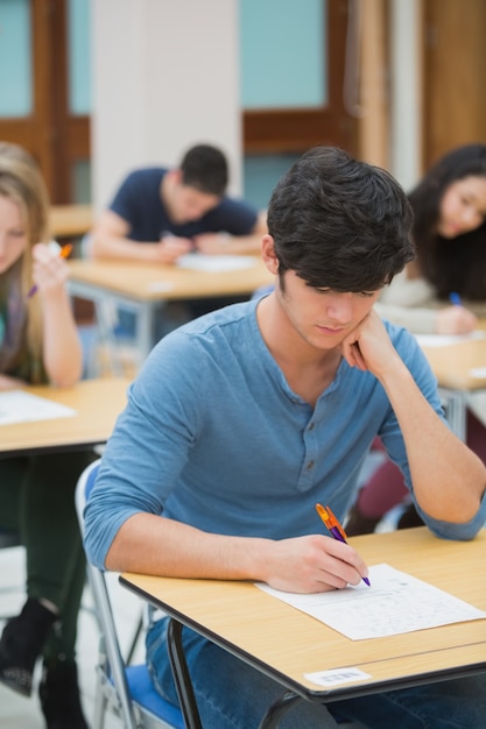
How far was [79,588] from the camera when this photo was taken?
4294mm

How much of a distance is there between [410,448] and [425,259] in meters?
3.00

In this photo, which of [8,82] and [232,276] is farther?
[8,82]

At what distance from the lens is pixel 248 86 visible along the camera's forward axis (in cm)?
1230

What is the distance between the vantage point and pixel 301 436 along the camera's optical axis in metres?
3.14

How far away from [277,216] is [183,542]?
1.54ft

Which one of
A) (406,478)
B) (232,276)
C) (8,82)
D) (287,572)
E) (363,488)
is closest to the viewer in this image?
(287,572)

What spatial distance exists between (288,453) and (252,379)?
131 millimetres

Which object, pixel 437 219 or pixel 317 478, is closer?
pixel 317 478

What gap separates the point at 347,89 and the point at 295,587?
1012cm

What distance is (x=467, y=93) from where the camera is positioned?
40.4 ft

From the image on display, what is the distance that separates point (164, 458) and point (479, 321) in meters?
3.46

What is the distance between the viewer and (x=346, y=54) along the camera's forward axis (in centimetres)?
1253

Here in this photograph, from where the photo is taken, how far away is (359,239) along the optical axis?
2.76m

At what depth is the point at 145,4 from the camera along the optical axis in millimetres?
9960

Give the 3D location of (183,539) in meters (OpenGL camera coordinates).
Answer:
(-0.08, -0.24, -2.82)

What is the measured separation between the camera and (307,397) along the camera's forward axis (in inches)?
124

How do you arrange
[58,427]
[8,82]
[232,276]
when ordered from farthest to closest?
[8,82] > [232,276] > [58,427]

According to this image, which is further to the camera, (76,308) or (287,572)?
(76,308)

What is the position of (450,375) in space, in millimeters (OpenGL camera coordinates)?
(505, -27, -5041)

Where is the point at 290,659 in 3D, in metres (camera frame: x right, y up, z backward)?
(0.06, -0.34, -2.39)

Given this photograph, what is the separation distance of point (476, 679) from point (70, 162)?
371 inches

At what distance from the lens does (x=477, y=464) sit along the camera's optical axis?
3180mm
